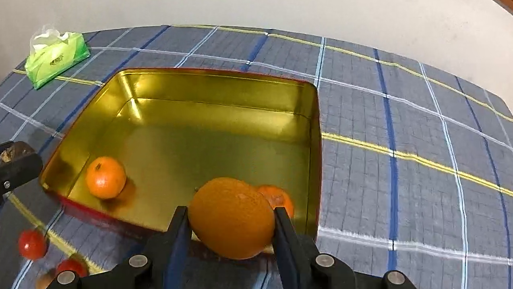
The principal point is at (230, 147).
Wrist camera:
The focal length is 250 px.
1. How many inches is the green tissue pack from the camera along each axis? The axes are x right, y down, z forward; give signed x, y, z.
(-13.2, -7.3, 14.0)
